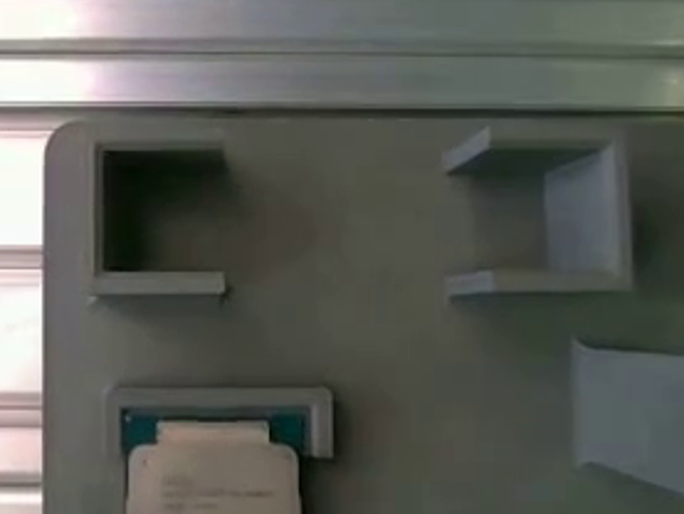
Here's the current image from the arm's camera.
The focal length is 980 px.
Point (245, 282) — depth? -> It's about 26.2 cm away.
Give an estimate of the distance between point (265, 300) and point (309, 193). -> About 3.1 cm, straight-line.
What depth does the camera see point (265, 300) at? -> I'd estimate 26.2 cm.
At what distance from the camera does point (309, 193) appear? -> Depth: 26.6 cm.
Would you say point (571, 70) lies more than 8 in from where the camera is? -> Yes
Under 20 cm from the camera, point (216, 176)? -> No
